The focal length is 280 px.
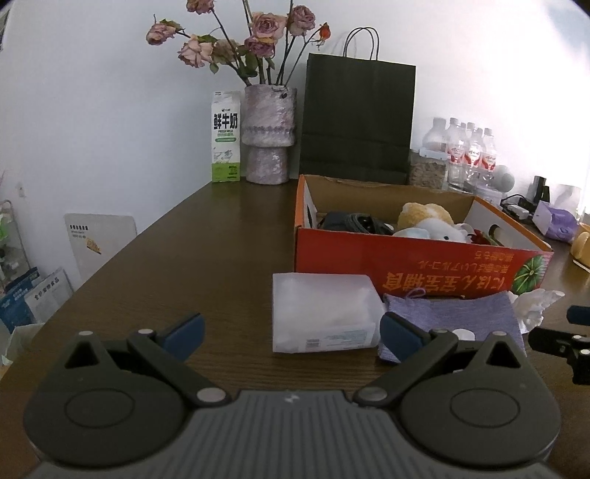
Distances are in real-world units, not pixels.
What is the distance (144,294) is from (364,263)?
225mm

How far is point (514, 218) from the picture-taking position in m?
0.584

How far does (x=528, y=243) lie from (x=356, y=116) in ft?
1.464

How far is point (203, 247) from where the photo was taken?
0.359m

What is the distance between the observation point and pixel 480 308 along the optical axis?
0.735 feet

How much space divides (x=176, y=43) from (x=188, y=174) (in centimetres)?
42.2

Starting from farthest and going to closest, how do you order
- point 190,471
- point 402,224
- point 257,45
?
point 257,45 → point 402,224 → point 190,471

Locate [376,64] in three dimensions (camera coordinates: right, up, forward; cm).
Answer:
(19.0, 41.7, 50.9)

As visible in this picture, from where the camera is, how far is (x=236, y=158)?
653mm

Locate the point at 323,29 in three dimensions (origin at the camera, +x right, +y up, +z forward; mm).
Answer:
(59, 414, 403)

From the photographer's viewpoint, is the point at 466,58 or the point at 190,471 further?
the point at 466,58

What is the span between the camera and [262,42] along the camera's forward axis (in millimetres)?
428

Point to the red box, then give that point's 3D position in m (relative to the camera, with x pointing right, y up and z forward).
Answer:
(417, 265), at (0.118, -0.018, 0.242)

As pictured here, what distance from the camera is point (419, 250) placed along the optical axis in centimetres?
23.4

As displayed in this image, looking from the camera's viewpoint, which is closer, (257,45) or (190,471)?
(190,471)

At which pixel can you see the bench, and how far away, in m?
(192, 258), 0.331 m

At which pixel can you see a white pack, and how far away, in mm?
(325,313), 193 mm

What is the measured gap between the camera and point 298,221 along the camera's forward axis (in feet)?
0.822

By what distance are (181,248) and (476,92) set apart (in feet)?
2.776

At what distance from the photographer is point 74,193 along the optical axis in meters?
0.834
